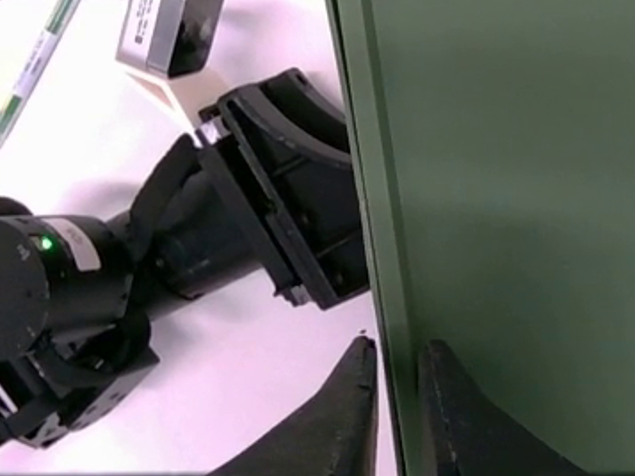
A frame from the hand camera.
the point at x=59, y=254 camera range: 289 millimetres
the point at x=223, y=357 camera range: 433 millimetres
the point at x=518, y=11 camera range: 131 millimetres
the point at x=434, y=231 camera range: 142 millimetres
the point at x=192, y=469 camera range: 452 millimetres
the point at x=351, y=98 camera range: 143 millimetres
